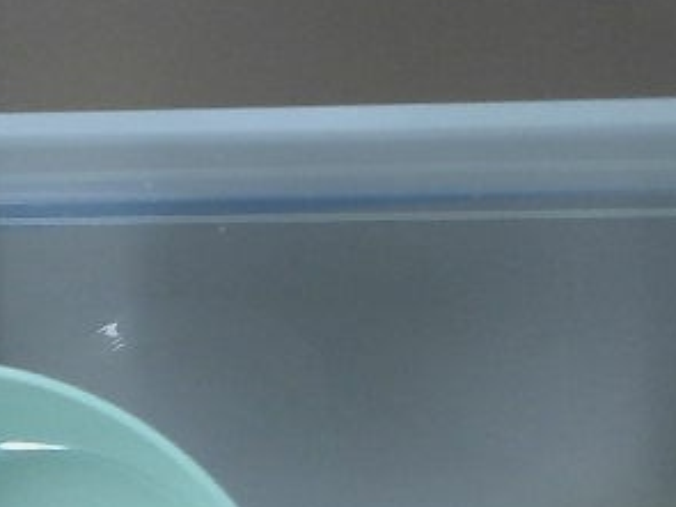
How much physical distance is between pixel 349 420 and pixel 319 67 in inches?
3.80

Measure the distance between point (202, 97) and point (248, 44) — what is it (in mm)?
19

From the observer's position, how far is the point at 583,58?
11.52 inches

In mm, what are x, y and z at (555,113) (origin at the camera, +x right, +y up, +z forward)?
(39, 25, 194)

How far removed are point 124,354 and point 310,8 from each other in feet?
0.356

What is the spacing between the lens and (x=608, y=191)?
291 millimetres

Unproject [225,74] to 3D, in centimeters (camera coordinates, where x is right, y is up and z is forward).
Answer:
(-3.1, 5.0, 29.2)

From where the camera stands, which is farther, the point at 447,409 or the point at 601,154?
the point at 447,409

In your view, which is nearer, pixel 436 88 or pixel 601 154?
pixel 601 154

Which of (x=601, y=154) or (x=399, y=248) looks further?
(x=399, y=248)

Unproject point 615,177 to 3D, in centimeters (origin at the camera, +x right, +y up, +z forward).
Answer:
(7.1, 2.0, 28.1)

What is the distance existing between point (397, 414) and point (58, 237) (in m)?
0.105

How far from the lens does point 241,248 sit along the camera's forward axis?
0.291 meters

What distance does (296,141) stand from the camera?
0.685 feet

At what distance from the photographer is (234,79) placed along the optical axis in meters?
0.292

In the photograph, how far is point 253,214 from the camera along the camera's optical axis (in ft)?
0.955

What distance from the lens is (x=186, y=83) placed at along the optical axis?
0.959ft

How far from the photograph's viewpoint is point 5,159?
24.2cm

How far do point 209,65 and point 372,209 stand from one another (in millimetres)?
60

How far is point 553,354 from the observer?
29.2cm

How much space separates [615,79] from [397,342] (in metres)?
0.092
